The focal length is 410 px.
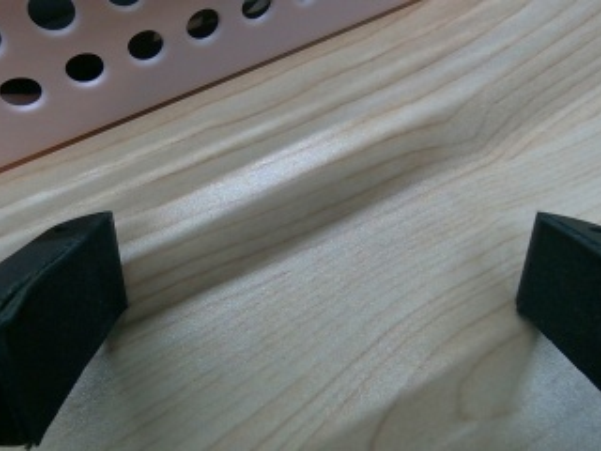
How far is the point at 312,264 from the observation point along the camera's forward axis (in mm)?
105

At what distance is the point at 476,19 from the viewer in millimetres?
141

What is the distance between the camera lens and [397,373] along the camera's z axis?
96 mm

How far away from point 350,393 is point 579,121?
0.107 metres

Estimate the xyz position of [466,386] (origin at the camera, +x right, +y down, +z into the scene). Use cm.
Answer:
(3.9, 3.7, 9.6)

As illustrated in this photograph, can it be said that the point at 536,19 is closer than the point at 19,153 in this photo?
No

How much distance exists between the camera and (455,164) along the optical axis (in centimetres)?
11.9

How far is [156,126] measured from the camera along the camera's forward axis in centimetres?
11.8

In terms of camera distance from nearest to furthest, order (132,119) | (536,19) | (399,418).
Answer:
1. (399,418)
2. (132,119)
3. (536,19)

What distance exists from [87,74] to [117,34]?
14 mm

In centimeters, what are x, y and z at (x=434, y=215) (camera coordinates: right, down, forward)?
(3.6, -0.3, 11.2)

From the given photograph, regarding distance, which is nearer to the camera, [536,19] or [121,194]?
[121,194]

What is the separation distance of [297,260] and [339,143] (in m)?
0.037

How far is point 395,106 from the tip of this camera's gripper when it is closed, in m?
0.046

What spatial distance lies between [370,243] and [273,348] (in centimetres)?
3.7

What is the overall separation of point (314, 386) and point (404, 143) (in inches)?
2.82

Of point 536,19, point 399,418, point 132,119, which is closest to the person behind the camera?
point 399,418

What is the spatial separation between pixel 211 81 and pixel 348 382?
0.091m

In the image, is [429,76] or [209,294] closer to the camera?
[209,294]

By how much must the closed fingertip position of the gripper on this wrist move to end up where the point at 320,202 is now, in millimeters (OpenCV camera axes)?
(-1, -8, 0)

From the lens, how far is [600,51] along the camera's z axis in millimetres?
138

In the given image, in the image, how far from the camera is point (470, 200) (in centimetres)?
11.4

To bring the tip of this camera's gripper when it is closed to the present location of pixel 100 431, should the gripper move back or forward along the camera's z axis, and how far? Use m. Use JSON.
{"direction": "back", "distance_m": 0.024}

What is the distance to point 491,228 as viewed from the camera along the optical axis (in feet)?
0.366

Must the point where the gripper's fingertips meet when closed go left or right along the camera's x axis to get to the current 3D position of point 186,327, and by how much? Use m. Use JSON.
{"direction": "left", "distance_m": 0.034}

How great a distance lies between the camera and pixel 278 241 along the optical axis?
107 millimetres

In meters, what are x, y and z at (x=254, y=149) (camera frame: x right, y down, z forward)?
(-0.013, -0.022, 0.117)
